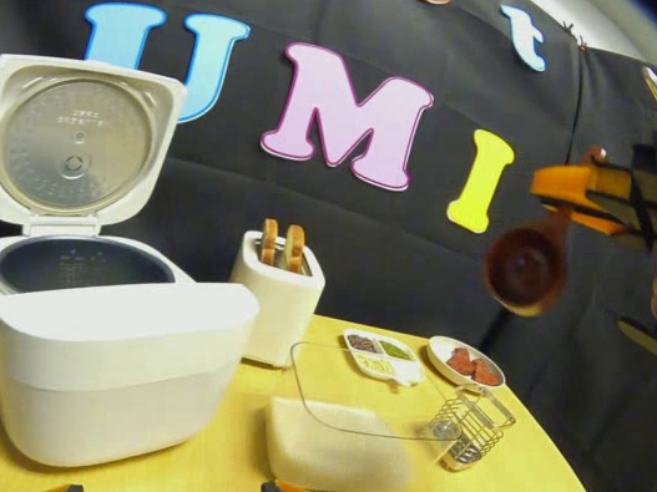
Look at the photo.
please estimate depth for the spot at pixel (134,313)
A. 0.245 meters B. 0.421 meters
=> A
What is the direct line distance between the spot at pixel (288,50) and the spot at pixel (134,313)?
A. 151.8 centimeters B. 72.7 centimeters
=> B
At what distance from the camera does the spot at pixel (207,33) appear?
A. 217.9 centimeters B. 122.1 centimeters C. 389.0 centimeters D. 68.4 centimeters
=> D
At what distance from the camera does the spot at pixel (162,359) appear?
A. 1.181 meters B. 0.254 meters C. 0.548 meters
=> B
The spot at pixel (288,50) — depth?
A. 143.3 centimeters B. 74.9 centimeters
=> B
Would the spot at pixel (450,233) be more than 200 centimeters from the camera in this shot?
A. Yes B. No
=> B
